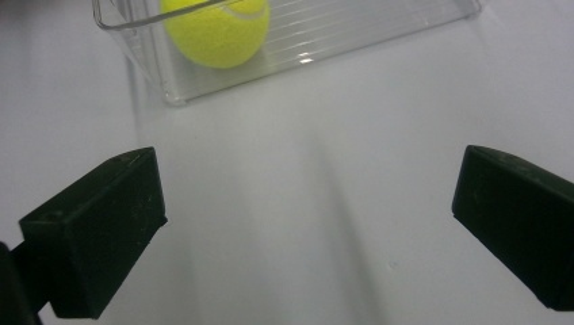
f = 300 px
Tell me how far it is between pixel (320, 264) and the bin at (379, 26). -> 187 mm
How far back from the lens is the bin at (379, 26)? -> 233 mm
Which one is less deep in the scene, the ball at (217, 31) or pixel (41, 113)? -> The ball at (217, 31)
